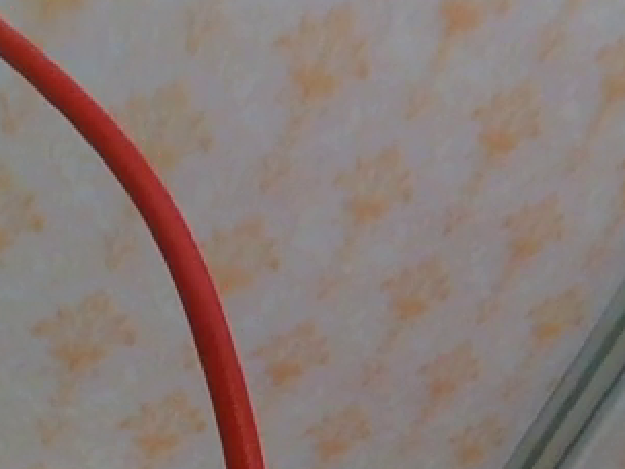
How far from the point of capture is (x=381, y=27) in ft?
1.433

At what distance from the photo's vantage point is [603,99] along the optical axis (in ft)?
1.760

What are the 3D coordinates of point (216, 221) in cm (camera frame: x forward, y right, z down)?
(44.8, -5.3, -0.7)

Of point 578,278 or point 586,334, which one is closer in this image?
point 578,278

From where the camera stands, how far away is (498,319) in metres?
0.601

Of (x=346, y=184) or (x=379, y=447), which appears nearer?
(x=346, y=184)

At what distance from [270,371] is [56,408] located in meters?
0.138

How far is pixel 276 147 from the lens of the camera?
44.3 cm

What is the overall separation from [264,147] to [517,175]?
0.611ft

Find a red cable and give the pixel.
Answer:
(216, 336)

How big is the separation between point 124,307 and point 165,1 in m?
0.169

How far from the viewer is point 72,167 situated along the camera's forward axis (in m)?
0.394

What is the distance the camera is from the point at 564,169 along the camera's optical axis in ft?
1.814

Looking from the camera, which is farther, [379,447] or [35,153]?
[379,447]

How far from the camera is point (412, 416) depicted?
61.3 centimetres

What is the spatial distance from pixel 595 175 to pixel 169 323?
0.309 metres

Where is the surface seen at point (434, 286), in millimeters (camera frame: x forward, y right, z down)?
(554, 82, 36)

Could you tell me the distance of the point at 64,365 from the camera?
1.467 ft
